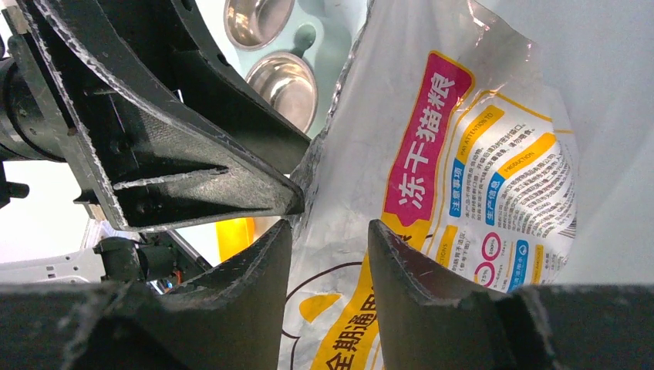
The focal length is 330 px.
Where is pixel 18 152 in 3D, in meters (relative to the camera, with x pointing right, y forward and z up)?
(-0.160, 0.169, 0.017)

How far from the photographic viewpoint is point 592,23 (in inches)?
12.65

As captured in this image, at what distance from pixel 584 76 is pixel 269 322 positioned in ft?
1.25

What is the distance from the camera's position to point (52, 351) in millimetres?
30

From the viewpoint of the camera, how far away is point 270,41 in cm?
45.3

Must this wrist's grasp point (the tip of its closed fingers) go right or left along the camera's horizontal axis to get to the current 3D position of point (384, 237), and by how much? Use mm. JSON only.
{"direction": "right", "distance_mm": 20}

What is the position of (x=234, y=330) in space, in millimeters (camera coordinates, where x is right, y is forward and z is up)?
(-19, 65, -29)

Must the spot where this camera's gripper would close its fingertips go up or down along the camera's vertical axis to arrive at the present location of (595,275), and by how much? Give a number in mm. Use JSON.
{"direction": "down", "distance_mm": 69}

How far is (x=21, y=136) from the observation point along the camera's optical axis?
6.30 inches

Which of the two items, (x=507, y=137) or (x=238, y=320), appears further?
(x=507, y=137)

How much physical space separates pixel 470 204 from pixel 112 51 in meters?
0.19

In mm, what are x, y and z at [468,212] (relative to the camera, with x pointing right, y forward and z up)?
(80, 192, -16)

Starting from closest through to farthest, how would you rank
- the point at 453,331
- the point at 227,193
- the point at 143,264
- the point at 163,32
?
the point at 453,331 < the point at 227,193 < the point at 163,32 < the point at 143,264

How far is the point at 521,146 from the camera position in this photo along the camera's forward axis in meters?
0.18

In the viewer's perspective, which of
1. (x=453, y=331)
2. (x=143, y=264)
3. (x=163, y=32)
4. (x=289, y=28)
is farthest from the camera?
(x=143, y=264)

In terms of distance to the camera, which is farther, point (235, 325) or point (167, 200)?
point (167, 200)

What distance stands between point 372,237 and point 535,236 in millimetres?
152

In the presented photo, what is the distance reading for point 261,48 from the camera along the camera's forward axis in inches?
18.22

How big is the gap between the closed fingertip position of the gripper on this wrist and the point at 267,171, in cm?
3.6

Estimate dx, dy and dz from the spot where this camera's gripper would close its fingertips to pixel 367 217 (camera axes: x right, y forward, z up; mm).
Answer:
(19, 13, 2)

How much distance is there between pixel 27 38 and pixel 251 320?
134 millimetres

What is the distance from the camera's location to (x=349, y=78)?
143mm

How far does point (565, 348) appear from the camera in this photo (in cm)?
3.0

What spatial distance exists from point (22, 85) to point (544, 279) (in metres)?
0.33

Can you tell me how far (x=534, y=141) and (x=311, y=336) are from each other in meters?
0.16

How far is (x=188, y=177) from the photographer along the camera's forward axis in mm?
143
